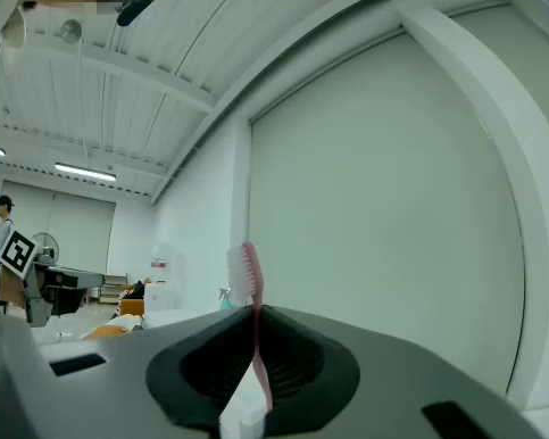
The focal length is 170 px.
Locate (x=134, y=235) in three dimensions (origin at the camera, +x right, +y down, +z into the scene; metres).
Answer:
(-3.580, 0.406, 3.612)

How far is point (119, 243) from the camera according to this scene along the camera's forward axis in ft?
10.942

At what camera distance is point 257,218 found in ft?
4.343

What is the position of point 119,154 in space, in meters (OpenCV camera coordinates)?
(-2.634, -1.164, 2.214)

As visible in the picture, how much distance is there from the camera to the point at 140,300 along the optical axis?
6.361 ft

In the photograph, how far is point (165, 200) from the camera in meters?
3.196

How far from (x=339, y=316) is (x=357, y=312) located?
0.099 meters

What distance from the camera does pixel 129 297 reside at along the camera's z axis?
7.165ft

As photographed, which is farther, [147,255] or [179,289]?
[147,255]

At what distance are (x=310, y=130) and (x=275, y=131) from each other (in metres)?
0.368

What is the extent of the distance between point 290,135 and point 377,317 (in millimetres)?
1279

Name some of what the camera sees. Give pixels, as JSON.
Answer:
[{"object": "pink toothbrush", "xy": [250, 278]}]

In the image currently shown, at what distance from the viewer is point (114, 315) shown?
6.150 ft

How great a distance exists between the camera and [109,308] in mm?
2664

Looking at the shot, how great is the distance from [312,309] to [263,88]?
1.761m

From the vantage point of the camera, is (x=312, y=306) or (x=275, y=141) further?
(x=275, y=141)

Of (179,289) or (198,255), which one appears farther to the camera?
(179,289)

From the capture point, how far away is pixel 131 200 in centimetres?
369.7
